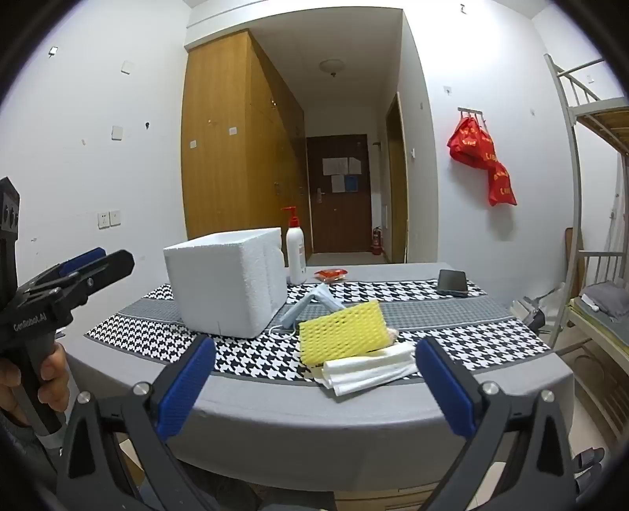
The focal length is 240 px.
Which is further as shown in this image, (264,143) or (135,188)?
(264,143)

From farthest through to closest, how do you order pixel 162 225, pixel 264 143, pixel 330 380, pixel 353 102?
1. pixel 353 102
2. pixel 264 143
3. pixel 162 225
4. pixel 330 380

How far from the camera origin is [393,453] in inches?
7.82

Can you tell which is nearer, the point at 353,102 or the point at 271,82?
the point at 271,82

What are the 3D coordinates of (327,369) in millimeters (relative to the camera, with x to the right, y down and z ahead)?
(13, 114, 253)

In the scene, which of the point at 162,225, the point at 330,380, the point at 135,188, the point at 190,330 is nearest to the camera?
the point at 330,380

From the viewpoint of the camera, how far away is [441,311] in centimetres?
41.8

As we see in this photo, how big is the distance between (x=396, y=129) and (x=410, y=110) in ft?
3.268

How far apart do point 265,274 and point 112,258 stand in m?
0.298

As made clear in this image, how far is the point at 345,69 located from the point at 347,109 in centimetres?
137.7

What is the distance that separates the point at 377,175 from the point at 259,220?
267.5 centimetres

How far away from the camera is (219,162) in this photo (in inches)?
60.83

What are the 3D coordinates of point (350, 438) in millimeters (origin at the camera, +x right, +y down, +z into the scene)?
(37, 177, 203)

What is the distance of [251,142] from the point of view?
1584mm

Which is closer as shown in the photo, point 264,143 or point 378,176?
point 264,143

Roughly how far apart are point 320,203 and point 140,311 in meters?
3.746

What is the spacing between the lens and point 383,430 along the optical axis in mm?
199

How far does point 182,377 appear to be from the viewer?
7.1cm

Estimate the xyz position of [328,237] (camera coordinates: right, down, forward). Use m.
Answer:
(0.235, -0.524, 4.139)

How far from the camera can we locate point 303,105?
10.891ft

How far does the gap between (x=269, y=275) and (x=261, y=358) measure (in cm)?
15.3

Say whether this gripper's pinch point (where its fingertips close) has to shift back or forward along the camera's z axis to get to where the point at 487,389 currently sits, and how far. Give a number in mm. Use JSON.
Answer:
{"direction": "back", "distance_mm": 70}

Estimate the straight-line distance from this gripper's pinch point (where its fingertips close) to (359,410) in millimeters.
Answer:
158

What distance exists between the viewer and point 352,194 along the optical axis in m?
3.888

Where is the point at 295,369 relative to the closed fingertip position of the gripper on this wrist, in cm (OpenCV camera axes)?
(-2.7, 10.0, 17.5)

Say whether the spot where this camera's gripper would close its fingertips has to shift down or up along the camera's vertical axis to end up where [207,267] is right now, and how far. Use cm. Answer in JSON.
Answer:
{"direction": "up", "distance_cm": 3.6}

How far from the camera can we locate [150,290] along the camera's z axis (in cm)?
132.0
